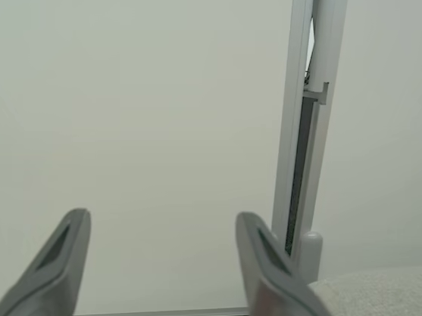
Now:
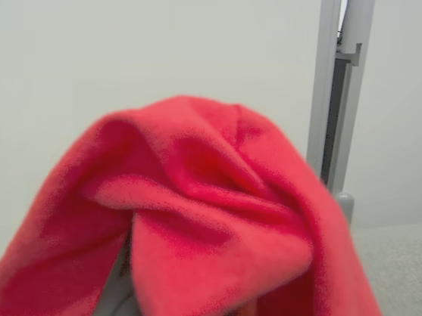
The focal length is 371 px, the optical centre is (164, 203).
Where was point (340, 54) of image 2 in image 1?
[307, 93]
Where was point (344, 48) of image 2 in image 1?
[311, 87]
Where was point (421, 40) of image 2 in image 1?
[386, 83]
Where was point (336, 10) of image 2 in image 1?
[302, 54]
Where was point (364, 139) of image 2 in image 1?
[331, 178]
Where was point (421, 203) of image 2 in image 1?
[388, 244]
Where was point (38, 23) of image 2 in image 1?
out of view
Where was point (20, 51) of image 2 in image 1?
out of view
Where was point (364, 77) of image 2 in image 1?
[331, 117]
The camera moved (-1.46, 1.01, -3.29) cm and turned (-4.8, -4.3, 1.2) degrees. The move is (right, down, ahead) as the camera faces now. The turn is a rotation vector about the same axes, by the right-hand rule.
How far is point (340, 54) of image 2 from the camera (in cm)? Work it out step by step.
Match in image 1: (307, 93)
Lens distortion: small
Corrected for the turn = (307, 93) rotated by (4.8, 4.3, -1.2) degrees = (342, 50)
Parallax in y = 50 - 54 = -4 px, too small to triangulate
Estimated depth ≈ 56.8 cm
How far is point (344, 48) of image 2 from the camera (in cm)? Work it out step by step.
Match in image 1: (311, 87)
Lens distortion: small
Corrected for the turn = (311, 87) rotated by (4.8, 4.3, -1.2) degrees = (347, 44)
Parallax in y = 44 - 48 = -4 px, too small to triangulate
Estimated depth ≈ 56.4 cm
